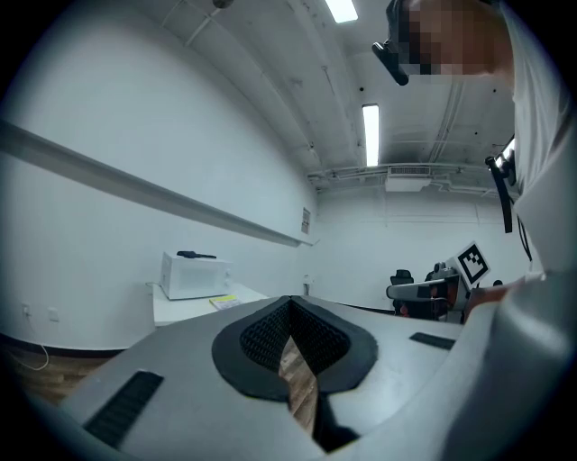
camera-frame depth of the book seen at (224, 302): 748 mm
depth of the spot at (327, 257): 3363 mm
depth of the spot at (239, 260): 1671 mm
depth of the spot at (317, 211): 3762 mm
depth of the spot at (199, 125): 965 mm
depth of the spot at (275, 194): 2081 mm
